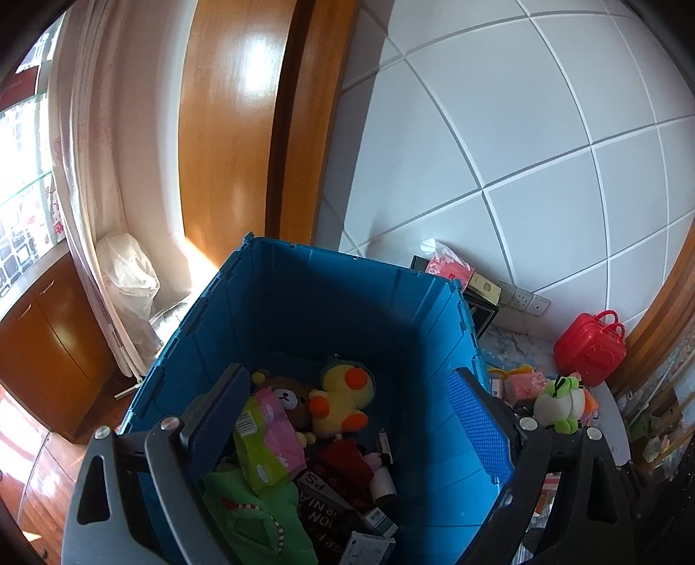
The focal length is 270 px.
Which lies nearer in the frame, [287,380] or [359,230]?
[287,380]

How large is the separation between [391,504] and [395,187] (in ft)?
2.465

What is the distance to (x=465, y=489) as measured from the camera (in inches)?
9.38

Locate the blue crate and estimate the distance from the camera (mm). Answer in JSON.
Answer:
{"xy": [330, 304], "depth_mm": 536}

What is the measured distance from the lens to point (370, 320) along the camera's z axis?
550mm

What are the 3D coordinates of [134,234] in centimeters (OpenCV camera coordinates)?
(-103.8, -29.1, 97.6)

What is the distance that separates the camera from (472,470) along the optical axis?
243mm

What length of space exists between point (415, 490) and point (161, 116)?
1.293m

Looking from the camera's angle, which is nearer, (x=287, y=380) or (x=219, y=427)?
(x=219, y=427)

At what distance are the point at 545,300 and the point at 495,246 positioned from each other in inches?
12.60

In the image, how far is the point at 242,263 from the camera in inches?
16.57

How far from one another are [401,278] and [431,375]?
0.609 feet

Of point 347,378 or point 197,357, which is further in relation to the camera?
point 347,378

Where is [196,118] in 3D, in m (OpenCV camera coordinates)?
(-0.388, -0.456, 0.499)

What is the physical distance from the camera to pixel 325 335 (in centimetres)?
58.4

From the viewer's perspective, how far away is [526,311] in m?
0.825

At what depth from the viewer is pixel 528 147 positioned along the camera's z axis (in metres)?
0.521

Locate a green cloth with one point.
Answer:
[256, 516]

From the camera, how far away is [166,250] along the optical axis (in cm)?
99.9
